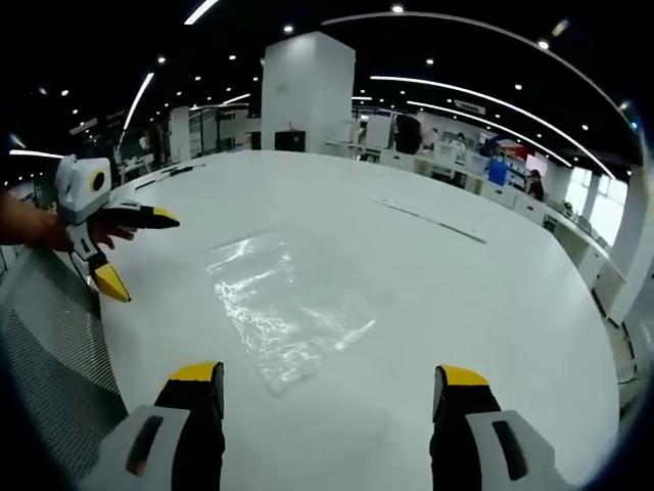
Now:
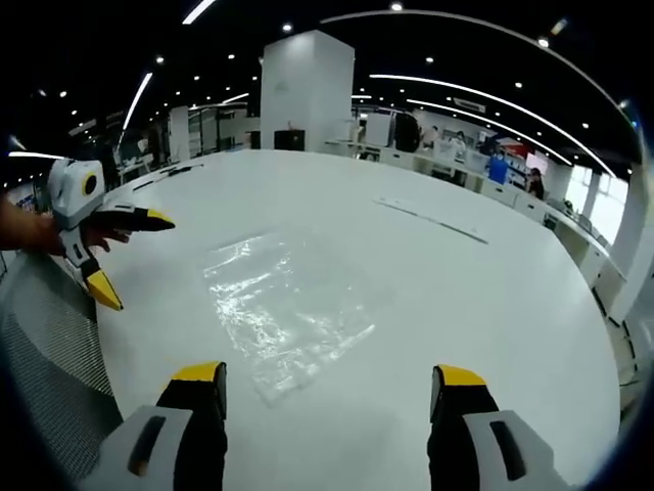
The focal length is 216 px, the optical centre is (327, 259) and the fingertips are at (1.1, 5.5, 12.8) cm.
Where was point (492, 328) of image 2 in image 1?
[489, 325]
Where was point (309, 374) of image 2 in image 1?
[314, 365]
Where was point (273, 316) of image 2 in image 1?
[277, 311]
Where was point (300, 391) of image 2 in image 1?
[305, 382]
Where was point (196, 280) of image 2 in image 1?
[201, 277]
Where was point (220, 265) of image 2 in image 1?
[224, 262]
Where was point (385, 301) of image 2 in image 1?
[385, 301]
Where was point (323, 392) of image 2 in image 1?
[325, 386]
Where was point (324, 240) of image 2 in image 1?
[326, 240]
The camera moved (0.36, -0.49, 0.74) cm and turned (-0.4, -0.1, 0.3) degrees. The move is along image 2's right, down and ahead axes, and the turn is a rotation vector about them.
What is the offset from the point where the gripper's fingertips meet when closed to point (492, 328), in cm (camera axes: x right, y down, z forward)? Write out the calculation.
Same point in image 1: (489, 325)
Lens distortion: too large to triangulate
Depth: about 19.3 cm
Right of the camera: about 19.5 cm
Down from the camera: about 8.2 cm
From the fingertips = (right, down, depth) - fingertips = (19.5, 8.2, 19.3) - (1.1, 5.5, 12.8) = (18.4, 2.7, 6.5) cm
Is that point where the fingertips would close? no
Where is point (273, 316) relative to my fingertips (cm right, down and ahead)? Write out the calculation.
Same point in image 1: (277, 311)
Lens distortion: small
Corrected for the turn = (277, 311) rotated by (0.4, 0.1, -0.3) degrees = (278, 310)
Parallax in y = 310 - 316 = -6 px, too small to triangulate
Depth: about 20.4 cm
Right of the camera: about -5.4 cm
Down from the camera: about 5.6 cm
From the fingertips = (right, down, depth) - fingertips = (-5.4, 5.6, 20.4) - (1.1, 5.5, 12.8) = (-6.5, 0.1, 7.6) cm
Is that point where the fingertips would close? no
